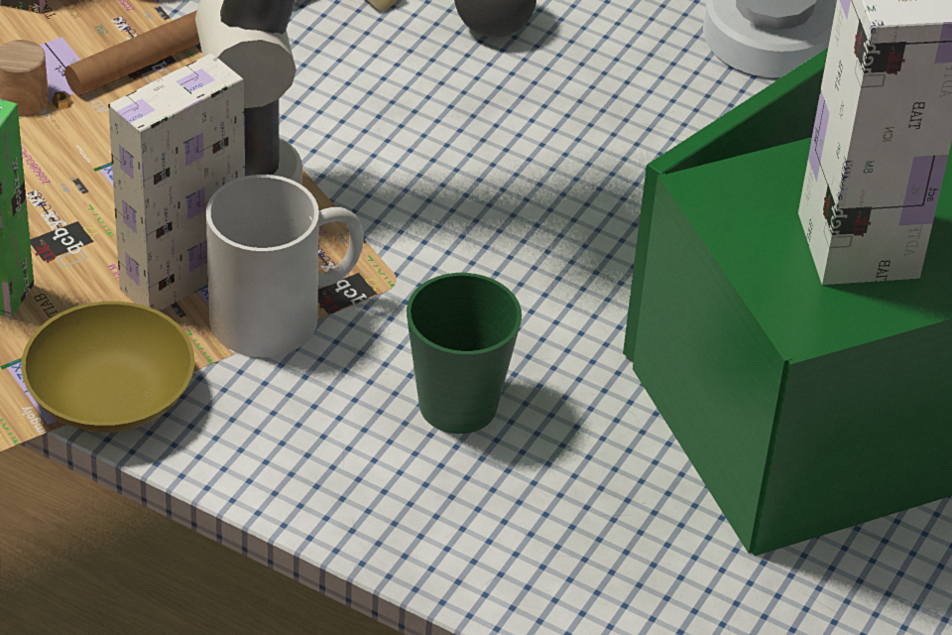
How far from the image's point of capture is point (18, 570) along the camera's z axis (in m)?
2.81

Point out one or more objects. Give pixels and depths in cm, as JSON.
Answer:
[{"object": "nut", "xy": [61, 99], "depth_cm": 210.6}, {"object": "mug", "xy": [273, 281], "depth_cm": 186.8}]

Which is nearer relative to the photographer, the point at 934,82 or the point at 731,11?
the point at 934,82

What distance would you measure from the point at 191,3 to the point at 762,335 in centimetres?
69.8

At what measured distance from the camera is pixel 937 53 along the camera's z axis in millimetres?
1604

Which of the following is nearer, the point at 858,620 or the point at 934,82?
the point at 934,82

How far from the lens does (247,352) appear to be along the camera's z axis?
191.9 centimetres

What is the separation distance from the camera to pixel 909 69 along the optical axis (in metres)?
1.61

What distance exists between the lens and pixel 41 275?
196.8cm

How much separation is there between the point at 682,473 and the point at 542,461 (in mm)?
97

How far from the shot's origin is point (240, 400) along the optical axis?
189.1cm

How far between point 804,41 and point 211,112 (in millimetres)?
537

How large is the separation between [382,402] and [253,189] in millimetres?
176

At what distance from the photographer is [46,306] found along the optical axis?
1946 millimetres

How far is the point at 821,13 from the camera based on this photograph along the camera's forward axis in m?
2.17

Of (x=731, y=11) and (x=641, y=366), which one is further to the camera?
(x=731, y=11)

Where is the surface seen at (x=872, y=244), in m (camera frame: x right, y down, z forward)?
(0.252, -0.046, 1.712)

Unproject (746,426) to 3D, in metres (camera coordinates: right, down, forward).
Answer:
(0.177, 0.071, 1.764)
